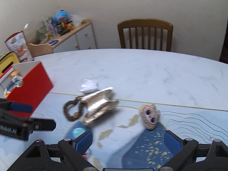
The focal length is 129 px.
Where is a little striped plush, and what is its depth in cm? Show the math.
Location: (149, 116)
Edge pixels: (149, 104), (150, 129)
Span in pixels = sqrt((150 - 149)**2 + (129 - 104)**2) = 25 px
True span ~ 5.2 cm
Depth = focal length * true span / span in pixels = 129 * 5.2 / 25 = 26.8 cm
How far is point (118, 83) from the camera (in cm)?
38.3
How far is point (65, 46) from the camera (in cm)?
77.8
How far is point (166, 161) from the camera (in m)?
0.215
